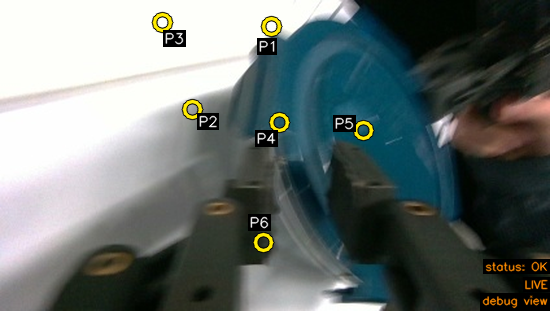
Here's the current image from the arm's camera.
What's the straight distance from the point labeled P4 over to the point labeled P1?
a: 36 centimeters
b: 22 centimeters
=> b: 22 centimeters
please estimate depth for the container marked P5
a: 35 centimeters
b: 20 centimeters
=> b: 20 centimeters
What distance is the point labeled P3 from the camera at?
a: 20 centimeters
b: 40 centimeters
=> a: 20 centimeters
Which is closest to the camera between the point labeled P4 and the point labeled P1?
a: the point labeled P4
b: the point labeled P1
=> a: the point labeled P4
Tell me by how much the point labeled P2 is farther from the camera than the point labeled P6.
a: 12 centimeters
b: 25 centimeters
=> a: 12 centimeters
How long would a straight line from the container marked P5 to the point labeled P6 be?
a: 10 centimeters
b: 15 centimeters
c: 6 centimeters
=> b: 15 centimeters
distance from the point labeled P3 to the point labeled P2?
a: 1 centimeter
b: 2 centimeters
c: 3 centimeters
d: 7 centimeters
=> d: 7 centimeters
